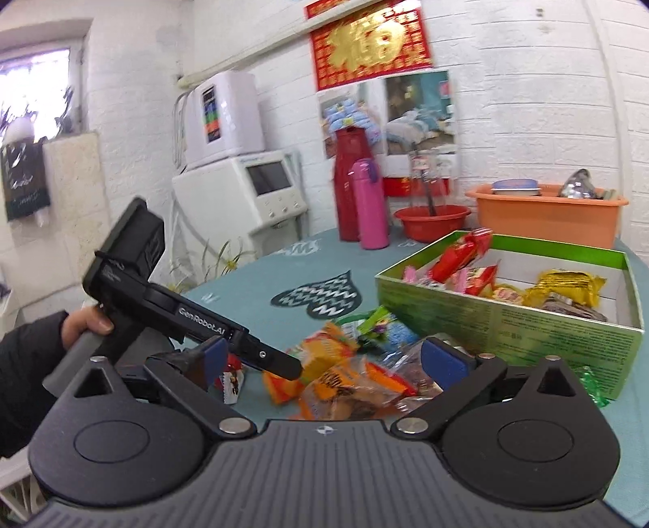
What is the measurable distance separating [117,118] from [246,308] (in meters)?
0.920

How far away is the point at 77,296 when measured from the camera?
76.3 cm

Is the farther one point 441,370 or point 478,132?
point 478,132

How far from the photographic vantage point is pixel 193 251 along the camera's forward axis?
994mm

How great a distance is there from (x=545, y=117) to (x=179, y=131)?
1066 millimetres

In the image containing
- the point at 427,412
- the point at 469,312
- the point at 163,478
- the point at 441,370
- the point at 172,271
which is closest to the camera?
the point at 163,478

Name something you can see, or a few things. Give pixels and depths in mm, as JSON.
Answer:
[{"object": "red packet", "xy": [458, 254], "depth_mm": 329}, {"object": "white appliance", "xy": [239, 191], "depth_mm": 773}, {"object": "red-and-gold banner", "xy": [371, 43], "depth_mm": 633}]

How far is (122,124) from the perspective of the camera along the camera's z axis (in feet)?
2.697

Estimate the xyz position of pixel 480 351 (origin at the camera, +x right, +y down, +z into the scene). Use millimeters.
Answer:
(138, 77, 237)

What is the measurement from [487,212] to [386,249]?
233mm

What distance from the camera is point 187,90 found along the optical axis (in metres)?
0.993

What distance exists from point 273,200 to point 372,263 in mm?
397

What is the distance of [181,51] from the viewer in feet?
3.097

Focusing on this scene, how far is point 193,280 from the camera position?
3.522ft

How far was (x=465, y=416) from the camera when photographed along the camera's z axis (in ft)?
0.183

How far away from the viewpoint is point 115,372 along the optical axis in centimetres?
6.8

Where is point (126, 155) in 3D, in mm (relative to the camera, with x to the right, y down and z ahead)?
(-710, -387, 860)

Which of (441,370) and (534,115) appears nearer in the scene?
(441,370)
